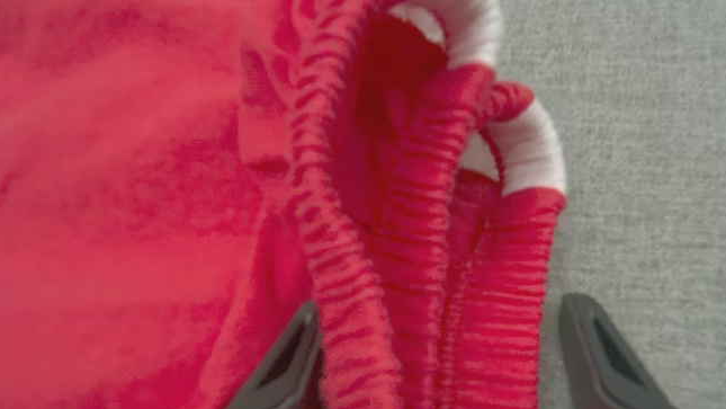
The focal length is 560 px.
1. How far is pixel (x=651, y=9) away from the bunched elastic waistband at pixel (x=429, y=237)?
distance from pixel (x=651, y=9) to the bunched elastic waistband at pixel (x=429, y=237) is roughly 3.7 in
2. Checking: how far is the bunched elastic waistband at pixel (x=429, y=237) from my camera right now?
Along the camera's viewing axis, the bunched elastic waistband at pixel (x=429, y=237) is 3.8 in out.
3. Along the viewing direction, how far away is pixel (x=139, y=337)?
The distance from the camera to pixel (x=139, y=337) is 4.1 in.
